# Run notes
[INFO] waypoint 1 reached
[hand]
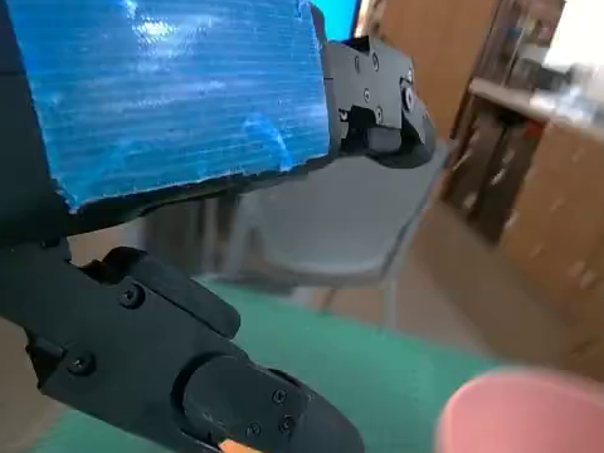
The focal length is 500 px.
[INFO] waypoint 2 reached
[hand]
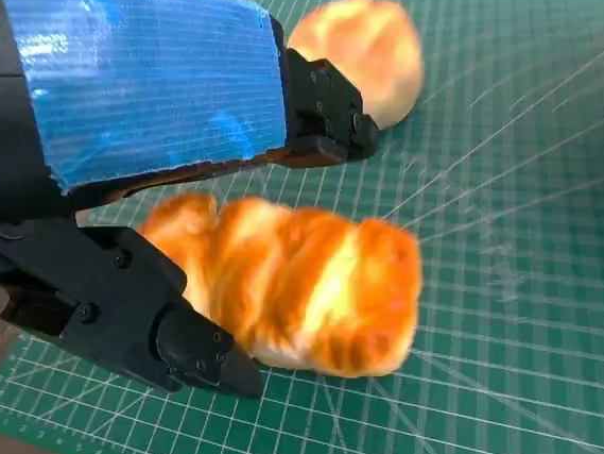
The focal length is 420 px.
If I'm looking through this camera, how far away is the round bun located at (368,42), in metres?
0.2
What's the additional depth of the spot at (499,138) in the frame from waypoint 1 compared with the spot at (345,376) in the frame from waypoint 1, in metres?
2.0
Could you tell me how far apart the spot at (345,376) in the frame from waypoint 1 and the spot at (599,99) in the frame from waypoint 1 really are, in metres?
2.1
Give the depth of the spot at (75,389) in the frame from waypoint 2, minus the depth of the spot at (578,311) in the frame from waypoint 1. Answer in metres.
-1.7
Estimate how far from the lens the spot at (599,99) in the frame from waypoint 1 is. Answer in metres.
2.1
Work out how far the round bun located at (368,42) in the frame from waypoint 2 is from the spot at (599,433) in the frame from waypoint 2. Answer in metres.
0.2
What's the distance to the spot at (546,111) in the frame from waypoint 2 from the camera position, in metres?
0.2
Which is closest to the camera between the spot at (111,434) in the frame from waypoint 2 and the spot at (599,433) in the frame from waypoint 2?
spot at (599,433) in the frame from waypoint 2
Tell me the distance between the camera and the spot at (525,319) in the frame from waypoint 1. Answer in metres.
2.0
